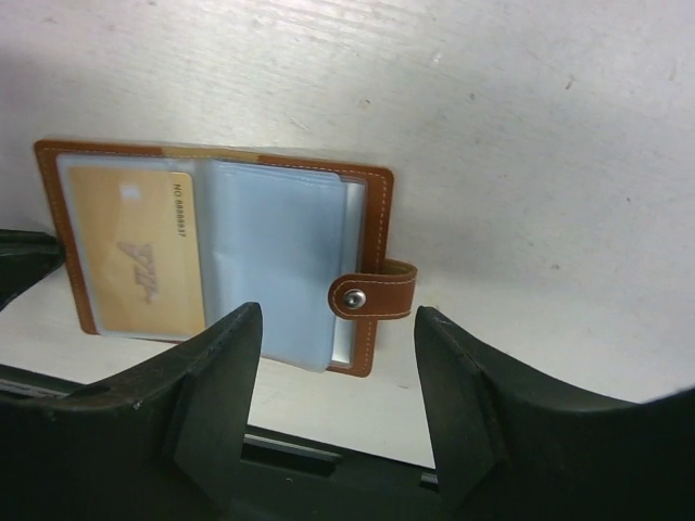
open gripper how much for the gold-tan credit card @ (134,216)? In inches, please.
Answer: Looks like 2.3 inches.
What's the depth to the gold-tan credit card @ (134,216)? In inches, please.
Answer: About 7.8 inches.
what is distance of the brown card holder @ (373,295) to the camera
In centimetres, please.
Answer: I'd say 17.7 centimetres.
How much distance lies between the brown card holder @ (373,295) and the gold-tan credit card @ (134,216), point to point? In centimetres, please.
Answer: Approximately 11.6 centimetres.
